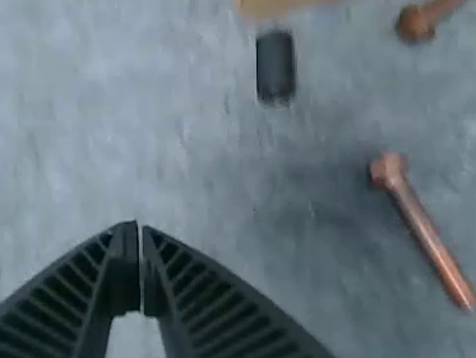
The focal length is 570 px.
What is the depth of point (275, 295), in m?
0.257
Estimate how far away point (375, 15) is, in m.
0.302
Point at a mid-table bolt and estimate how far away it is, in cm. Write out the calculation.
Pixel: (425, 235)
Endpoints: (380, 155), (461, 307)
Size in the image = sqrt((461 - 380)^2 + (307 - 155)^2) = 172 px
Real size: about 7.2 cm
Distance = focal length * real size / size in the image = 570 * 7.2 / 172 = 23.9 cm
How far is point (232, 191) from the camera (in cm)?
27.5
